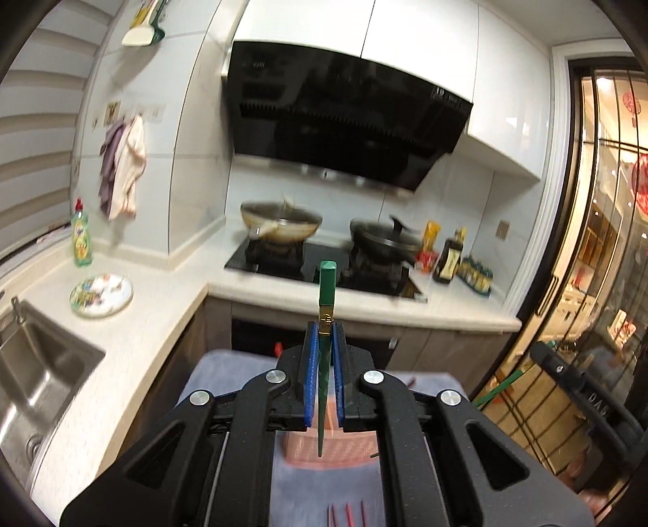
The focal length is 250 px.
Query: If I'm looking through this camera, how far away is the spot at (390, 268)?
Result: approximately 104 centimetres
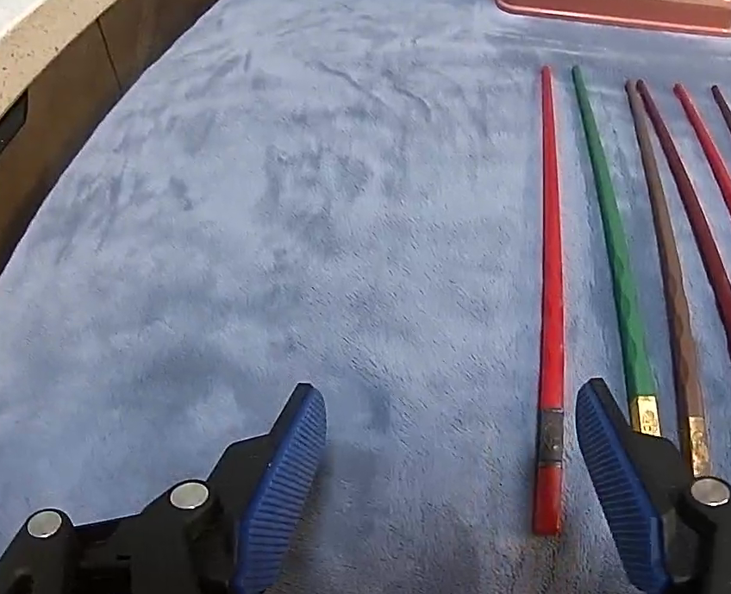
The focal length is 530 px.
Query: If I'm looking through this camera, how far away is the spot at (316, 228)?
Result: approximately 21 centimetres
